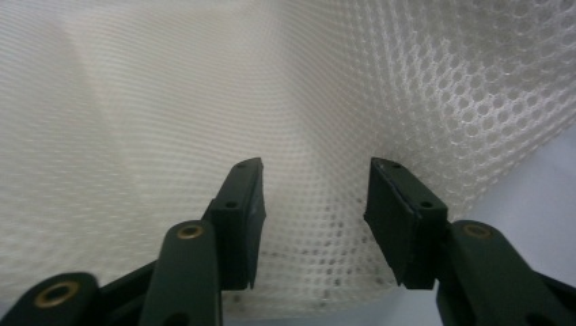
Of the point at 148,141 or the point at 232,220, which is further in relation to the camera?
the point at 148,141

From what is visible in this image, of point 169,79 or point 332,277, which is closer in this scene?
point 332,277

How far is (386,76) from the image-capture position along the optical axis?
10.8 cm

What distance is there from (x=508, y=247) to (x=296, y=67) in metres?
0.14

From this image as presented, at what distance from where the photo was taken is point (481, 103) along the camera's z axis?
8.3 cm

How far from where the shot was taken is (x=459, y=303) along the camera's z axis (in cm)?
6.2

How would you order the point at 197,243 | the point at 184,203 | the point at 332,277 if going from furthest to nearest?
the point at 184,203 → the point at 332,277 → the point at 197,243

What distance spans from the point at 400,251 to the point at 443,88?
5.1 cm

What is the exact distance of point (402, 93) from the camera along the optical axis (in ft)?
0.33

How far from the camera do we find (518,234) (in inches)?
6.26

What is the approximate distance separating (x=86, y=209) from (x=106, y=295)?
0.07m

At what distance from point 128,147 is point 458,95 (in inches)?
5.99

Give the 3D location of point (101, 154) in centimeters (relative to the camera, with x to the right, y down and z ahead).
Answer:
(-9.4, -0.5, 14.7)

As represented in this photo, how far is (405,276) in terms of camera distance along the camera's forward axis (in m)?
0.08

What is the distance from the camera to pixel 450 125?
0.09 metres

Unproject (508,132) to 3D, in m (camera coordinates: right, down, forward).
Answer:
(0.062, -0.009, 0.082)

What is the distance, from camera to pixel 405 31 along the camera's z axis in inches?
3.75
